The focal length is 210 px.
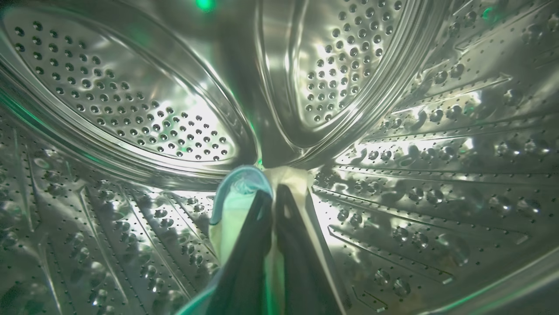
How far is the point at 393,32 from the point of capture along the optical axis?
226 mm

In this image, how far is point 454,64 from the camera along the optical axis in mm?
189

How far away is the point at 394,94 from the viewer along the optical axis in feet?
0.780

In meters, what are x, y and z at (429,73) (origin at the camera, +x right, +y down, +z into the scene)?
(0.153, -0.079, 0.212)

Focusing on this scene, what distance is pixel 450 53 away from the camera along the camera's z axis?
7.62 inches

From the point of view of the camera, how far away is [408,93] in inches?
8.95

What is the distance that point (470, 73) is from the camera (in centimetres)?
17.5

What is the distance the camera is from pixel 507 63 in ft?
0.491

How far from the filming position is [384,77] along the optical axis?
0.243m

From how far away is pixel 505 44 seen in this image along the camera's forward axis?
0.151 m
